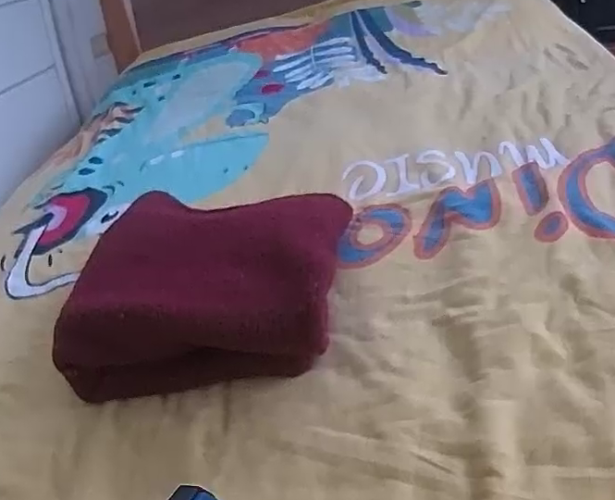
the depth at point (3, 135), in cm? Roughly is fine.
171cm
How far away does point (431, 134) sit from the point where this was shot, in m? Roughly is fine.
0.81m
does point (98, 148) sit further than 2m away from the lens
nope
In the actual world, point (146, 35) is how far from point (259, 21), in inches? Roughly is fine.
18in
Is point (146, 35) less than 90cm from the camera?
nope
